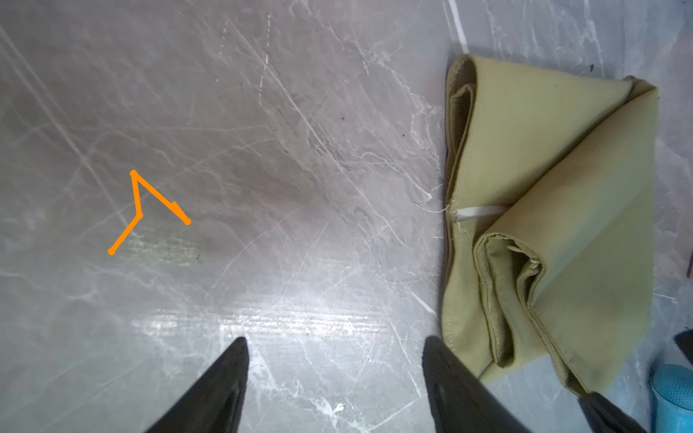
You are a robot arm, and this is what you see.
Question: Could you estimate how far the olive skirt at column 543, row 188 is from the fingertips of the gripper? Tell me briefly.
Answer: The olive skirt at column 543, row 188 is located 7.7 in from the end effector's fingertips.

